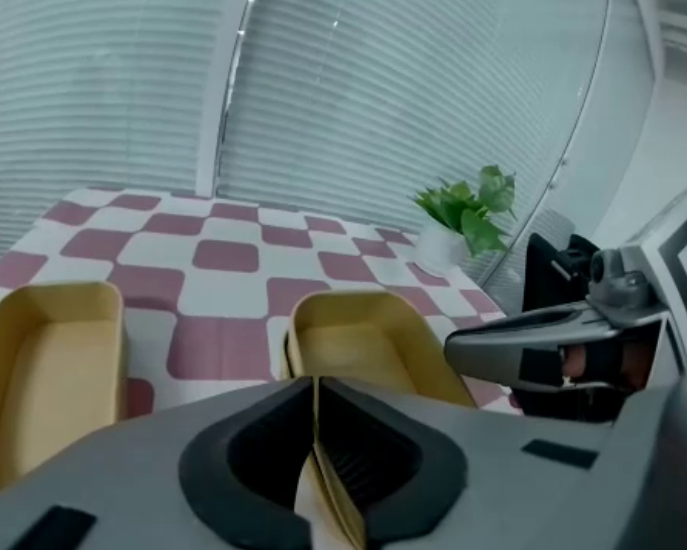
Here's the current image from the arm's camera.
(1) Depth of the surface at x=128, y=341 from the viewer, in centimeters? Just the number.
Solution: 14.0
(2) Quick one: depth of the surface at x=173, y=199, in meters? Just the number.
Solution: 0.335
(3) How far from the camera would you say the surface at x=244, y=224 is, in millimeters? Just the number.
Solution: 349
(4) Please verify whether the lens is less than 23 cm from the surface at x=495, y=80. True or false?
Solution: false
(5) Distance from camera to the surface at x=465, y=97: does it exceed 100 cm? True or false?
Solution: false
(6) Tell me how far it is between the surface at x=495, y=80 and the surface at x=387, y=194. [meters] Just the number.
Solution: 0.421
